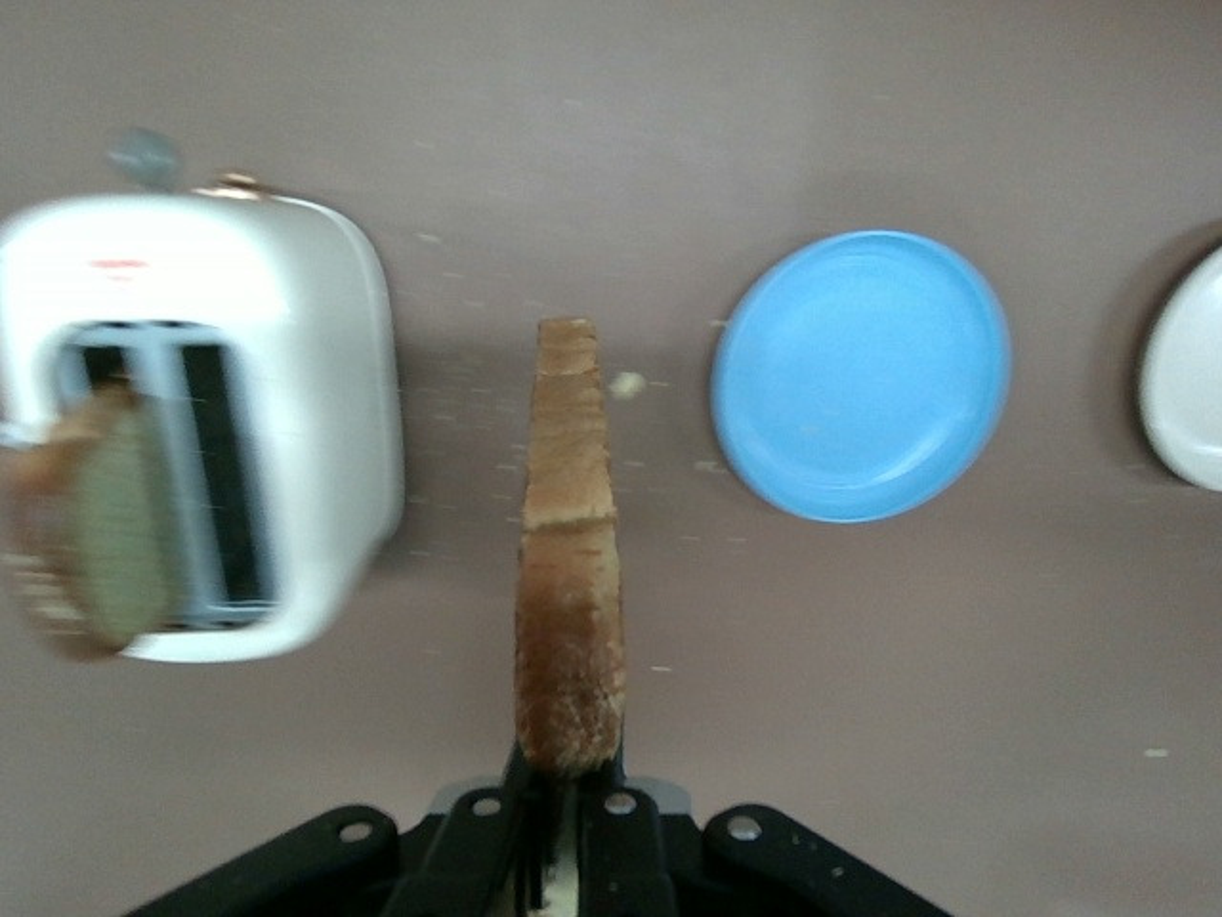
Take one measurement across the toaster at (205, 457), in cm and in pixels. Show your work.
True size ≈ 21.7 cm
Edges: (180, 194), (225, 660)
Size in the image = √((225 − 180)² + (660 − 194)²) = 468 px
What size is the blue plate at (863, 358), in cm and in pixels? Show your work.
True size ≈ 20.2 cm
Edges: (713, 377), (1007, 377)
Size in the image = 1007 − 713 = 294 px
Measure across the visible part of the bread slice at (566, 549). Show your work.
True size ≈ 1.6 cm
Edges: (520, 549), (615, 549)
Size in the image = 615 − 520 = 95 px
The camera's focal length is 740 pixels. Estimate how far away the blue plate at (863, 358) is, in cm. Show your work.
Distance from the camera = focal length × true size ÷ size in the image = 740 × 20.2 ÷ 294 = 50.8 cm
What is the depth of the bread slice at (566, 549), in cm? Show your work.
Distance from the camera = focal length × true size ÷ size in the image = 740 × 1.6 ÷ 95 = 12.5 cm
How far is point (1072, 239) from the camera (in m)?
0.497
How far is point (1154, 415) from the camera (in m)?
0.526
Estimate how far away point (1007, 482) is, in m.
0.550
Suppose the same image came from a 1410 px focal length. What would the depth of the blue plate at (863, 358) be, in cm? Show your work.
Distance from the camera = focal length × true size ÷ size in the image = 1410 × 20.2 ÷ 294 = 96.9 cm
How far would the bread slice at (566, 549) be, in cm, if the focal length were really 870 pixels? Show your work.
Distance from the camera = focal length × true size ÷ size in the image = 870 × 1.6 ÷ 95 = 14.7 cm
